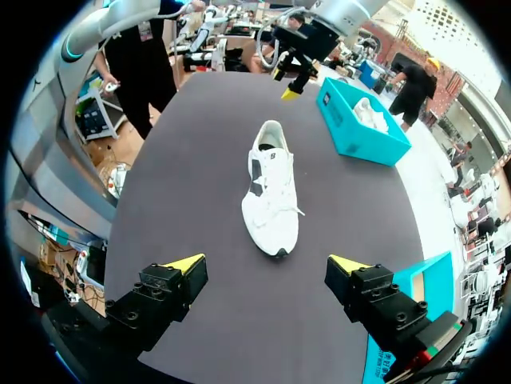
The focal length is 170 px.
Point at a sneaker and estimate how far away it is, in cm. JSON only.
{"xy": [270, 211], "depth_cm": 30.6}
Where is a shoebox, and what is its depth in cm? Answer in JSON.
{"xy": [355, 140], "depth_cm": 45.8}
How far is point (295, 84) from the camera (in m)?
0.274
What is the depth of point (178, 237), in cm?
31.4
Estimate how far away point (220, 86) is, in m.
0.629
